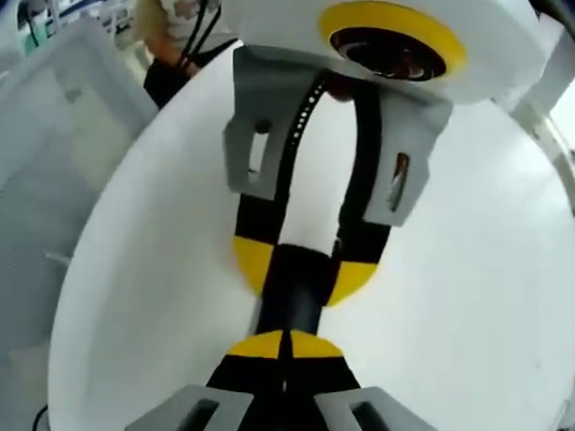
Looking at the spot at (232, 83) and the spot at (286, 167), what sits nearer the lens is the spot at (286, 167).
Looking at the spot at (223, 58) and the spot at (140, 244), what sits nearer the lens is the spot at (140, 244).
Looking at the spot at (226, 344) and the spot at (114, 89), what sits nearer the lens is the spot at (226, 344).
The Euclidean distance from the spot at (223, 58) to the spot at (140, 244) measures 28 centimetres.
Going straight from the spot at (114, 89) to the spot at (286, 167) covers 23 centimetres.
The camera sees the spot at (135, 243) at a depth of 15 centimetres.
